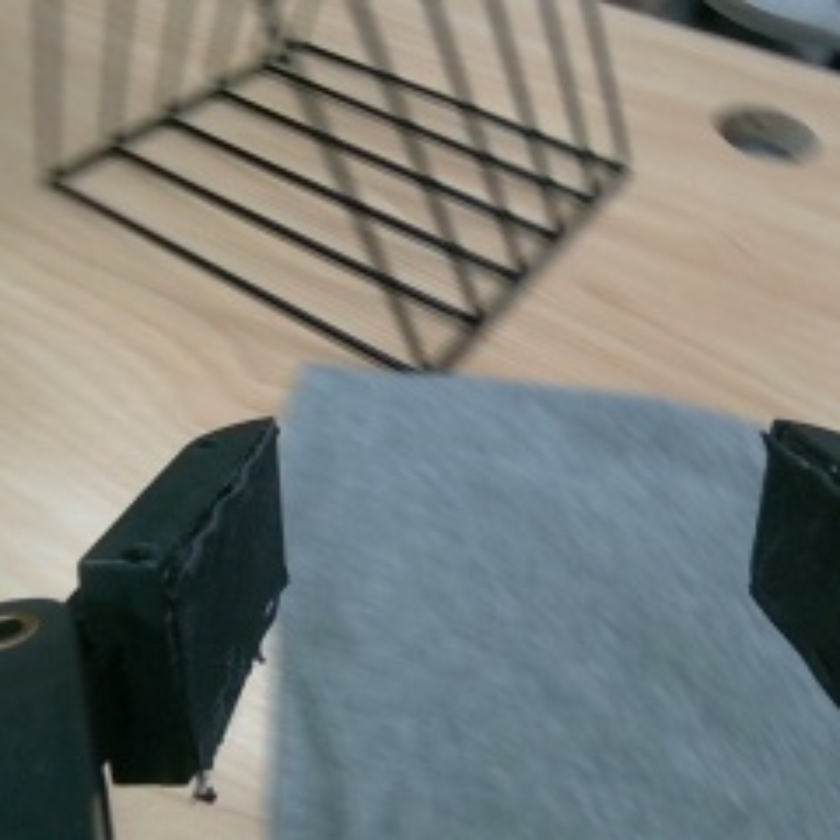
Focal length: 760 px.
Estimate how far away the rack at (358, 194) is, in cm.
32.4
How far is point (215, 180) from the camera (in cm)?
32.1
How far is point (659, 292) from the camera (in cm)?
29.4
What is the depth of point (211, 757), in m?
0.074
